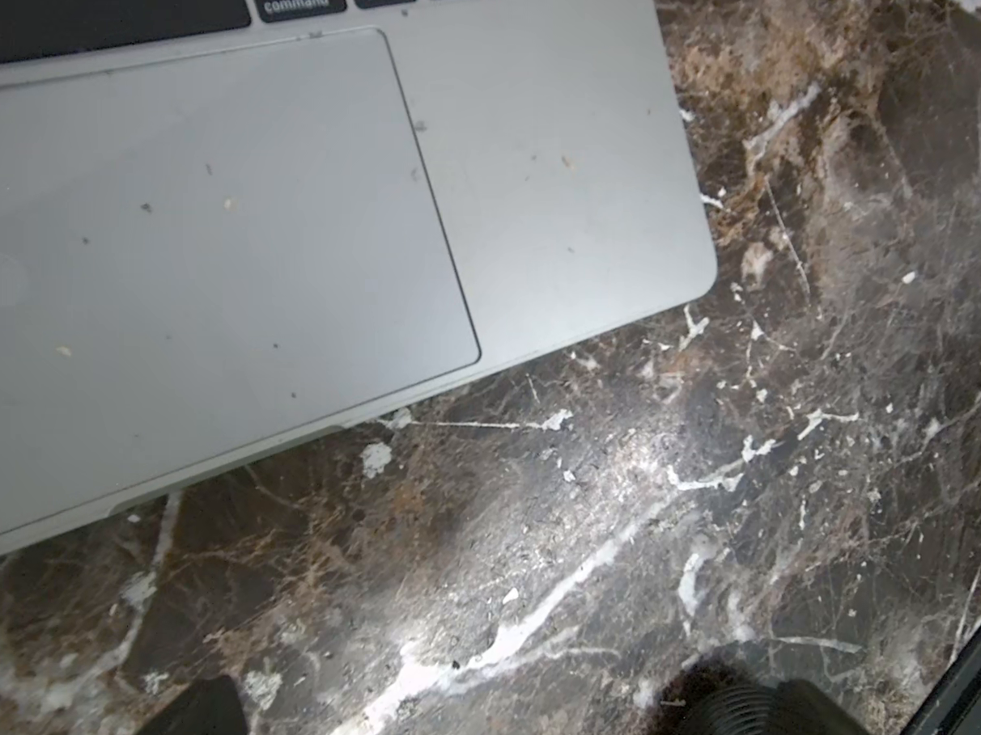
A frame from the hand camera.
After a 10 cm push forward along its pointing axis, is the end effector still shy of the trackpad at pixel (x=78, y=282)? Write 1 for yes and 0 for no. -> 0
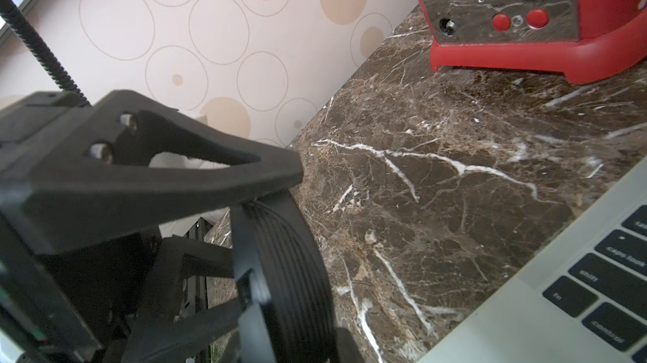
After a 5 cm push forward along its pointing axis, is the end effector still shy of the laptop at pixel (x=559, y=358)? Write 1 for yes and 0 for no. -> 0
